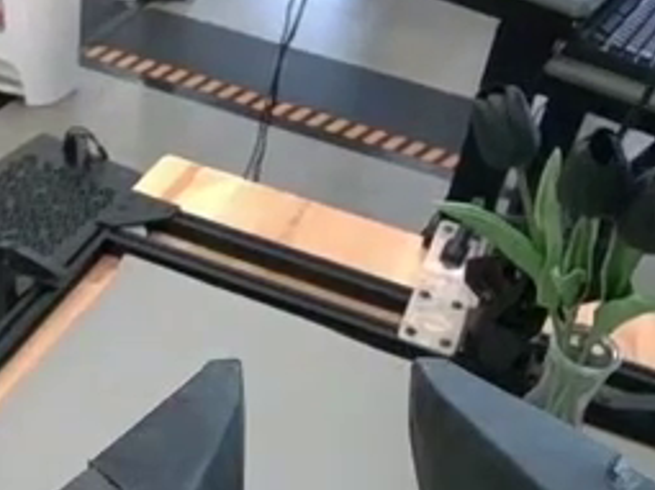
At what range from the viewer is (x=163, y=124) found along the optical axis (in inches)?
98.94

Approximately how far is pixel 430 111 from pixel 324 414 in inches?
90.11

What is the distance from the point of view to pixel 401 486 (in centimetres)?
61.0

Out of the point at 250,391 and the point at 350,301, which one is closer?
the point at 250,391

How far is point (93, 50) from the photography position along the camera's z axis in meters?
2.808

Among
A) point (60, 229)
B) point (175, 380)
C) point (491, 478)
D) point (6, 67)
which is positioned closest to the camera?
point (491, 478)

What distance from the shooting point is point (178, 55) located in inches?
113.55

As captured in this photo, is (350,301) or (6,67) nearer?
(350,301)

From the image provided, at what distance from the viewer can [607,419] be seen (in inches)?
27.08

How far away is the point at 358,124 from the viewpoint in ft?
8.819

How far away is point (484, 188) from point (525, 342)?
0.481m

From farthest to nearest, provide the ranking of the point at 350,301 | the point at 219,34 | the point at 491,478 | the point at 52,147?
the point at 219,34
the point at 52,147
the point at 350,301
the point at 491,478

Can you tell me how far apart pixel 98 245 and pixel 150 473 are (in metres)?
0.702

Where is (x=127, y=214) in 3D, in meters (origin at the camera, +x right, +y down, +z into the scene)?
(-0.193, -0.029, 0.785)

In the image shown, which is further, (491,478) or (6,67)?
(6,67)

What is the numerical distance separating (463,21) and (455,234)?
2.827 meters

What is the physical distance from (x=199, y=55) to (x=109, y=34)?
339mm

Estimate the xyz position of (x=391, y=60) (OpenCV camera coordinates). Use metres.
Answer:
(0.226, -0.675, 3.101)

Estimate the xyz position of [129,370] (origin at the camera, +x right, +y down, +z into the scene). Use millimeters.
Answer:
(-158, 100, 647)

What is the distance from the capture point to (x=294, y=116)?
2.672 m

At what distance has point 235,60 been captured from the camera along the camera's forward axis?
2.914 metres

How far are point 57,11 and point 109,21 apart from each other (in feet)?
2.155

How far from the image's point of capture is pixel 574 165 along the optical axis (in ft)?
1.338
